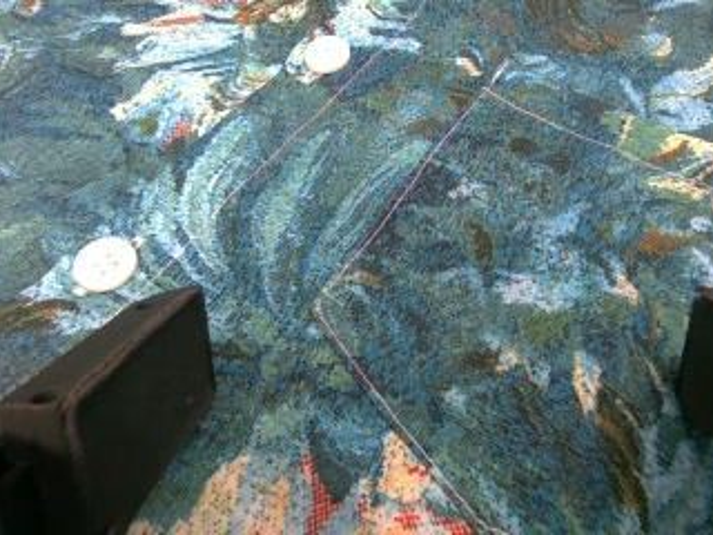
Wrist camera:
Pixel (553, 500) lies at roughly 86 mm from the camera.
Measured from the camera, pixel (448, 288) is 106 mm away.
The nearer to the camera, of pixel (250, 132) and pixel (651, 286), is pixel (651, 286).
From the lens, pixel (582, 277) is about 104 mm away.
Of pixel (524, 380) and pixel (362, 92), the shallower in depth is pixel (524, 380).
